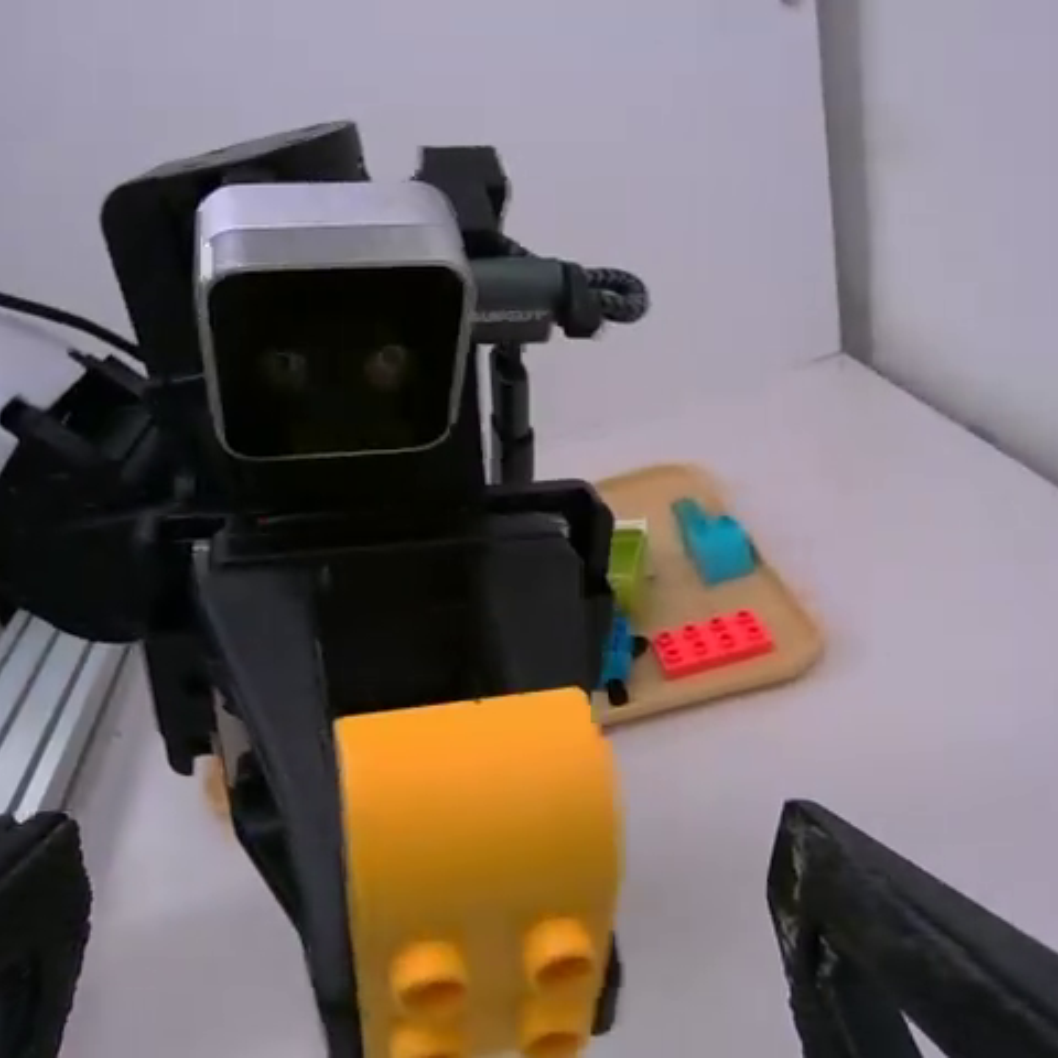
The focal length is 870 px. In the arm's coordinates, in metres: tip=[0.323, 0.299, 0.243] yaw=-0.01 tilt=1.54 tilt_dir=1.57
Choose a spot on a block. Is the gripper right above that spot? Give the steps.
Block: at (483, 849)
Where the gripper would land: (423, 856)
Gap right in the image ≈ 0.006 m
Gap up in the image ≈ 0.001 m
Image right, in the arm's axes = (cos(yaw), sin(yaw)) = (cos(-0.01), sin(-0.01)) = (1.000, -0.010)
Image up, in the arm's axes = (-sin(yaw), cos(yaw)) = (0.010, 1.000)
Move = gap right × image right + gap up × image up = 0.006 × (1.000, -0.010) + 0.001 × (0.010, 1.000) = (0.006, 0.001) m
Target = tip + move = (0.323, 0.299) + (0.006, 0.001) = (0.329, 0.300) m
Length of the move = √(0.006² + 0.001²) = 0.006 m
Lined up (within 0.02 m)? 0.006 < 0.02, so yes
